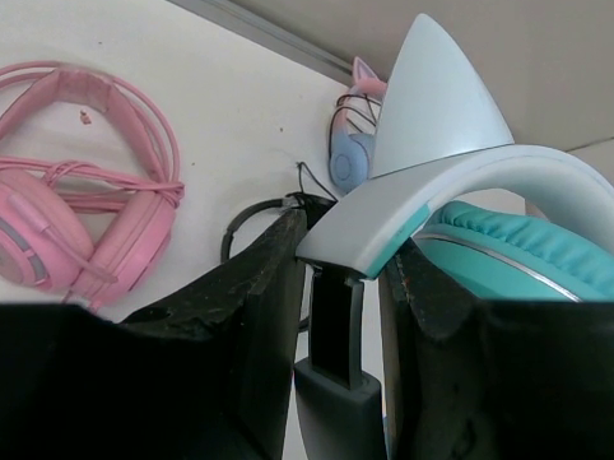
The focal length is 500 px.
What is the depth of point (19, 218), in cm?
34.9
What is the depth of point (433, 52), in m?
0.134
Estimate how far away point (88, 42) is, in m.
0.506
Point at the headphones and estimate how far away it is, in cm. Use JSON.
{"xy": [26, 231], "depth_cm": 35.0}
